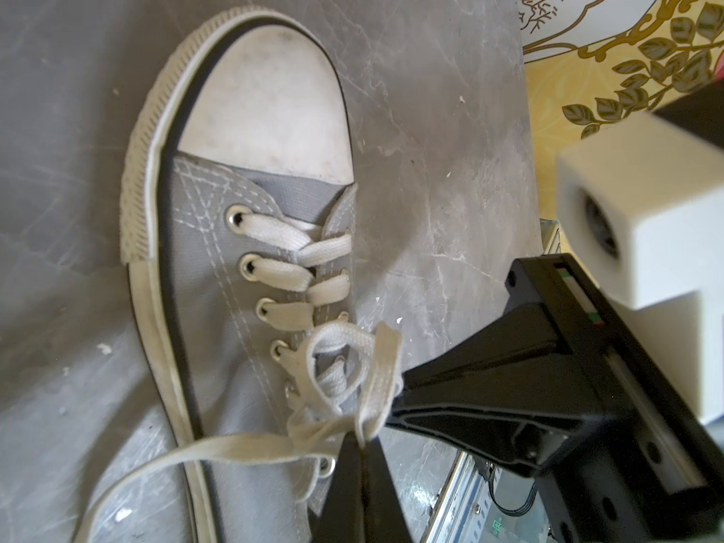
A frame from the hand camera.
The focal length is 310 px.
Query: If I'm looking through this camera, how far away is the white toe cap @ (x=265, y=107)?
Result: 10.2 cm
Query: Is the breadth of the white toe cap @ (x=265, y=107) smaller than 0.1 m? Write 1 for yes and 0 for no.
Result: 1
